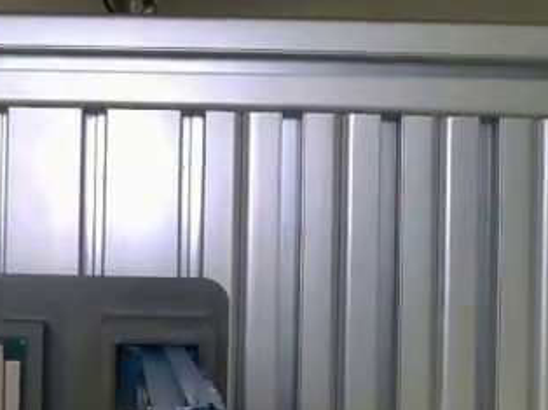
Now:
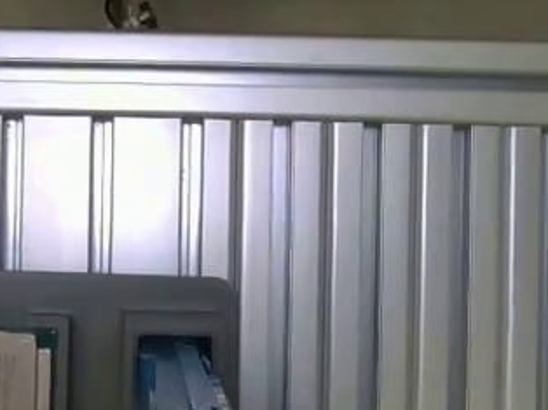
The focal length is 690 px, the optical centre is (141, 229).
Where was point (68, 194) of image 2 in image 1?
[57, 193]
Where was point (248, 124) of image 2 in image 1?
[254, 116]
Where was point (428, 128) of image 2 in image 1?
[452, 120]
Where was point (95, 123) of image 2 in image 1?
[86, 115]
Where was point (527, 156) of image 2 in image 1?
out of view
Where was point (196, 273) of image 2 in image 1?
[197, 274]
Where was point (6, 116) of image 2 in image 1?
out of view
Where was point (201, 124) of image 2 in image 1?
[203, 117]
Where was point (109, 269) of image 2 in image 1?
[101, 271]
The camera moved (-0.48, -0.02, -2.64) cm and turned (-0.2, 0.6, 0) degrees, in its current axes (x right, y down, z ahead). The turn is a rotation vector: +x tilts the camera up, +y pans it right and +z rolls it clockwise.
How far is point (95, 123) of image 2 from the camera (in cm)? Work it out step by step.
Match in image 1: (86, 115)
Lens distortion: small
Without the rotation = (86, 115) rotated by (0.2, -0.6, 0) degrees = (79, 112)
Shift in x = 79 - 95 = -16 px
Pixels from centre = 79 - 141 = -62 px
Depth = (focal length * move right - pixels from centre * move ahead) / shift = (690 * (-0.48) - (-62) * (-2.64)) / (-16) = (-331.2 - 163.68) / (-16) = -494.88 / (-16) = 30.9 cm
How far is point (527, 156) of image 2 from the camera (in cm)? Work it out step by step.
Match in image 1: out of view, so can't triangulate
Estimated depth ≈ 30.5 cm
